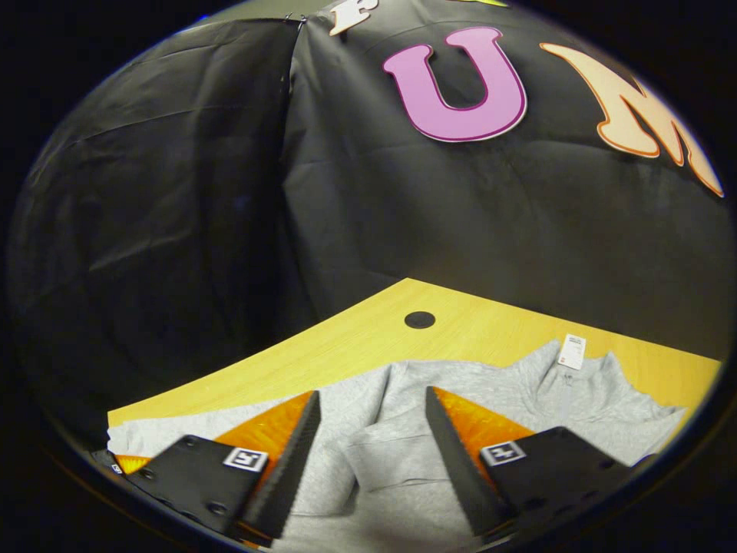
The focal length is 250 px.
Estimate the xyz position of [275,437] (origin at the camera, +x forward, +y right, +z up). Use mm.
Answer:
(85, -45, -85)

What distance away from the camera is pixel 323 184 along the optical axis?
24.45 inches

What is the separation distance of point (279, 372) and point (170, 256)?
0.517 meters

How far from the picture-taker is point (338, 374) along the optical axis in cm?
30.5

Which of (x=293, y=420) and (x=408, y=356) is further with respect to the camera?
(x=408, y=356)

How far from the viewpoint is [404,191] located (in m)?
0.473

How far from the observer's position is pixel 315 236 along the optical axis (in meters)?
0.689

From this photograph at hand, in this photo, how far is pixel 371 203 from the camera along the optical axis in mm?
549

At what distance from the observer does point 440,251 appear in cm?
47.3

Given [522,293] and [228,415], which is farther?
[522,293]

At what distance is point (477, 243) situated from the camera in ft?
1.329

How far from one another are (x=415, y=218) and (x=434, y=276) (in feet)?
0.479

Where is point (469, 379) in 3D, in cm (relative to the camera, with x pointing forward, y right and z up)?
(24.3, 11.7, -13.5)

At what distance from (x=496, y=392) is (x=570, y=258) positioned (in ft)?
0.852

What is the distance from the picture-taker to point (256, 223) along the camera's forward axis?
0.660 metres

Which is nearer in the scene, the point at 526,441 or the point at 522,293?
the point at 526,441

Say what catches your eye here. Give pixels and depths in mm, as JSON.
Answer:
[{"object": "wall", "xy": [187, 192], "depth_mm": 477}, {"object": "white tag", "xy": [572, 352], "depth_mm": 240}]

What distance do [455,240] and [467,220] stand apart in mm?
54
